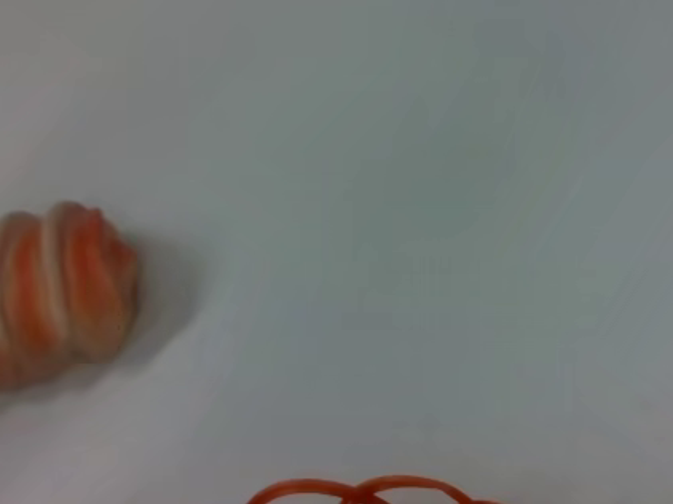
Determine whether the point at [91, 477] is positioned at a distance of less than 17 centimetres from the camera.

no

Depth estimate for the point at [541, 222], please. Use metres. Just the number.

0.330

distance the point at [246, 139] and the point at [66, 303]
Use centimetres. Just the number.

10.1

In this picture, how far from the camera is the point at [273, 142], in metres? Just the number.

0.393

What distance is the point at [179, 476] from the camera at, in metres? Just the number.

0.329

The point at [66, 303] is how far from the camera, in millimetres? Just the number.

344

